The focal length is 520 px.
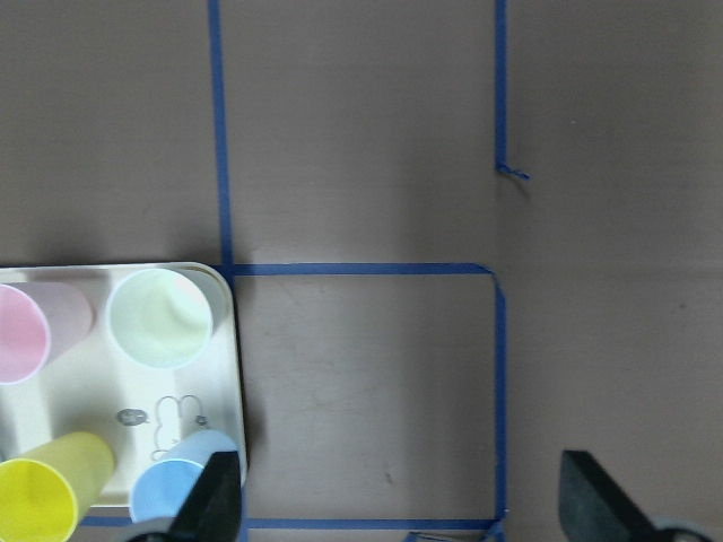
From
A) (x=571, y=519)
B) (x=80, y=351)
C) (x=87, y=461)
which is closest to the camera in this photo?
(x=571, y=519)

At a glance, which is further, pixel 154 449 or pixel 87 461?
pixel 154 449

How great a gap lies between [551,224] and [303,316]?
232 mm

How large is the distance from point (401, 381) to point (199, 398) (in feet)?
0.60

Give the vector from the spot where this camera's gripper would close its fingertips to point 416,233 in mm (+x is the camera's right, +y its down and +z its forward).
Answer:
(32, -91, 294)

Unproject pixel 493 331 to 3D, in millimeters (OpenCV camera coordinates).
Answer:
(112, 54, 464)

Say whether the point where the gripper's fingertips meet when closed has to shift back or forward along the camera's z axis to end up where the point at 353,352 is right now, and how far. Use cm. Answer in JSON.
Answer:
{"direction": "forward", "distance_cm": 30.7}

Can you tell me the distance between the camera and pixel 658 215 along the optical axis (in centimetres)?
45.0

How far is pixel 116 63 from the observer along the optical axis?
1.449ft

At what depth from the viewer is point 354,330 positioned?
0.47 m

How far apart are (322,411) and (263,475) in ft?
0.27

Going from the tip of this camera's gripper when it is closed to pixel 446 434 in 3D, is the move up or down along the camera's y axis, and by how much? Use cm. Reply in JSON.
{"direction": "down", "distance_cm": 9.1}

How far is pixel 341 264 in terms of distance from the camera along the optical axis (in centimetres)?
45.9

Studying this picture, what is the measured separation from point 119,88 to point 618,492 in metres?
0.47

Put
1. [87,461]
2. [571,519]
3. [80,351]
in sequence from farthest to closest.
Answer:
[80,351]
[87,461]
[571,519]

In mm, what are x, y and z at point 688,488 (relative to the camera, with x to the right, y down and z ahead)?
(297, 201, 478)

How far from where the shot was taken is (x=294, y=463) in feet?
1.57

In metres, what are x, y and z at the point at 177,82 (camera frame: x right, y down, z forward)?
(-0.160, -0.159, 0.443)

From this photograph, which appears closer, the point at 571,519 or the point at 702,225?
the point at 571,519

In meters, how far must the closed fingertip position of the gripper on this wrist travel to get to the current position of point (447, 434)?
0.33

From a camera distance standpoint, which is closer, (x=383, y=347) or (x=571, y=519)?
(x=571, y=519)

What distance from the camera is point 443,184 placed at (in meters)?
0.45

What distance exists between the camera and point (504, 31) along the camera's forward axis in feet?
1.43

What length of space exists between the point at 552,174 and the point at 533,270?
84 millimetres

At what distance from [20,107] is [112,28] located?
0.345 feet

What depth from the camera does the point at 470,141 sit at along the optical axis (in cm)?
44.5

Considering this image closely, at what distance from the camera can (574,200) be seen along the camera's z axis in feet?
1.48
